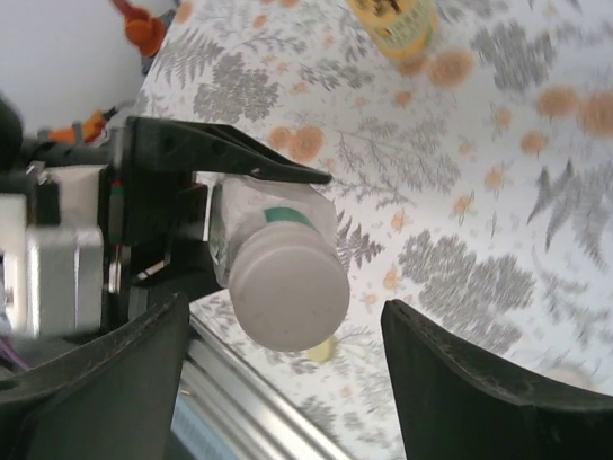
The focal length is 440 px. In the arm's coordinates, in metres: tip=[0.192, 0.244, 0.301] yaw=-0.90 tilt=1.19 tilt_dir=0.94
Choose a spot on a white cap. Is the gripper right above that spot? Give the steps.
White cap: at (289, 279)
Spot straight below the gripper: (284, 305)
Offset right in the image ~ 0.006 m
Offset up in the image ~ 0.008 m
Image right, in the arm's axes = (cos(yaw), sin(yaw)) = (cos(-0.90), sin(-0.90)) = (0.622, -0.783)
Image up, in the arm's axes = (-sin(yaw), cos(yaw)) = (0.783, 0.622)
Move = offset right * image right + offset up * image up = 0.006 * (0.622, -0.783) + 0.008 * (0.783, 0.622) = (0.010, 0.000) m
Target = tip + move = (0.192, 0.244) + (0.010, 0.000) = (0.202, 0.244) m
Length of the move = sqrt(0.010**2 + 0.000**2) = 0.010 m
Lined up (within 0.02 m)? 0.010 < 0.02, so yes
